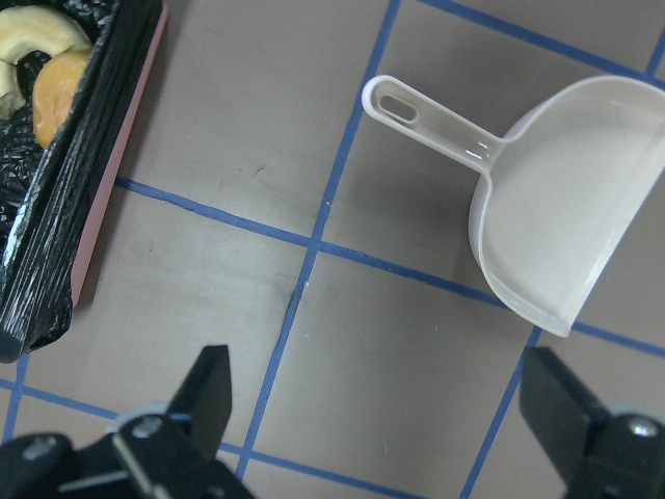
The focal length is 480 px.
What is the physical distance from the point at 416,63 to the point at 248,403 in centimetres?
35.6

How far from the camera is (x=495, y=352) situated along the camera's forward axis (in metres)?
0.477

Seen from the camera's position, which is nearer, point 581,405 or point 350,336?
point 581,405

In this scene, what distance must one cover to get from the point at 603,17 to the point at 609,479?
47.4 centimetres

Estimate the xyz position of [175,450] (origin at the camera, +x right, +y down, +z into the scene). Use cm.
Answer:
(-3.0, 3.8, 9.0)

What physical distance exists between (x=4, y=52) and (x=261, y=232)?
255 millimetres

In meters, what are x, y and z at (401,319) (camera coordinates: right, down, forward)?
(0.062, 0.069, 0.465)

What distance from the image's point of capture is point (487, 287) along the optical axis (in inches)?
18.45

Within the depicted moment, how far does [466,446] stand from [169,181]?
15.28 inches

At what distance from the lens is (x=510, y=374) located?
481 millimetres

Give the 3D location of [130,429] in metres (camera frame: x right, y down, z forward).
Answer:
(-0.041, 0.036, 0.096)

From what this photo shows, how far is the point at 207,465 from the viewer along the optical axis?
0.087m

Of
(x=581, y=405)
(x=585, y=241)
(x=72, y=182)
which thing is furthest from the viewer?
(x=585, y=241)

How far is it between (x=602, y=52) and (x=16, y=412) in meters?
0.649

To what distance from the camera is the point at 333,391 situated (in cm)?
46.9

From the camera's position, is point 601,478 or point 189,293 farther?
point 189,293

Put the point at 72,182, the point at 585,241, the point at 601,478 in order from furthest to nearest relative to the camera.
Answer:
the point at 585,241, the point at 72,182, the point at 601,478

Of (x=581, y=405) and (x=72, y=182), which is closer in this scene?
(x=581, y=405)

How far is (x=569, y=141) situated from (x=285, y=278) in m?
0.292

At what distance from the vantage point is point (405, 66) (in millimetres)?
435

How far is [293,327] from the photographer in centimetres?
45.7

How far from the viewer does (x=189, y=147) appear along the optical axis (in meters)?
0.430

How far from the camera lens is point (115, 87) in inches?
15.13
